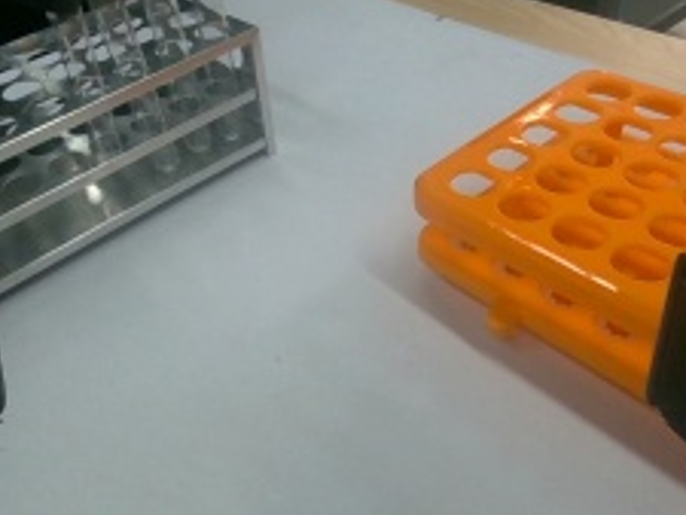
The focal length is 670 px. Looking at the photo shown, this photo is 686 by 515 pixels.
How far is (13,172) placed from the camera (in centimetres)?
29.1

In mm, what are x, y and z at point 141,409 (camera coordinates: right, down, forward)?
(-78, 59, 248)

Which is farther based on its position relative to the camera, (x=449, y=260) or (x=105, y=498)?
(x=449, y=260)

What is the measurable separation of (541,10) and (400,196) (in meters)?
0.284

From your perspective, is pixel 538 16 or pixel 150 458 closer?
pixel 150 458

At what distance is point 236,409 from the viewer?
0.246 m

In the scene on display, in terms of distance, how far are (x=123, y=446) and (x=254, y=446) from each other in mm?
49

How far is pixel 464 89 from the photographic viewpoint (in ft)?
1.360

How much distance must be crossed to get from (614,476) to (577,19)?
0.400 m

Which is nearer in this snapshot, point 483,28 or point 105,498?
point 105,498

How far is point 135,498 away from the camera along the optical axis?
22.0 centimetres

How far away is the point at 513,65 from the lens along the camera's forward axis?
0.434 meters

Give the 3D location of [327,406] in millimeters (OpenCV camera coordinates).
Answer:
(-6, 56, 246)

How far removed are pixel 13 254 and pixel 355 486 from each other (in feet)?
0.625

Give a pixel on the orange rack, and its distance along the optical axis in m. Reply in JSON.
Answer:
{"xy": [672, 175], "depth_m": 0.259}

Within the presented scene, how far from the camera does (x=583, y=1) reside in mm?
1475

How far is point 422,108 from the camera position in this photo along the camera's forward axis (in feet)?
1.320

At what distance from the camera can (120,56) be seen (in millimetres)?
311
